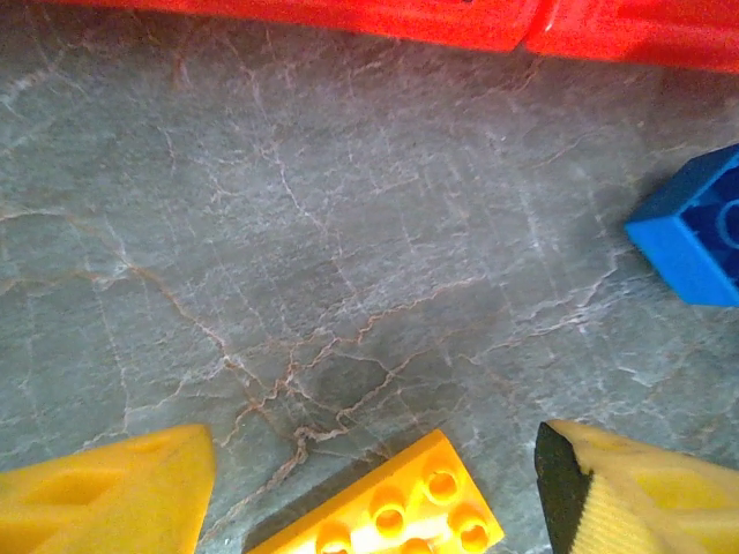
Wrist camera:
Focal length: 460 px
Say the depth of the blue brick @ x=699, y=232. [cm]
Roughly 12.2 cm
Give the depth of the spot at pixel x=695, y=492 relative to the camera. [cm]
Roughly 6.7 cm
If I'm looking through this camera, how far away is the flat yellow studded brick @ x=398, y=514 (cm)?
Roughly 11.7 cm
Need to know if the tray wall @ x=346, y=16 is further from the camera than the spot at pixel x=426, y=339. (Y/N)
N
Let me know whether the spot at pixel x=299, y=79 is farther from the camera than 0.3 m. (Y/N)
N
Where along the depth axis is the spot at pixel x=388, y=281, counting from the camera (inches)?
Roughly 5.0 in
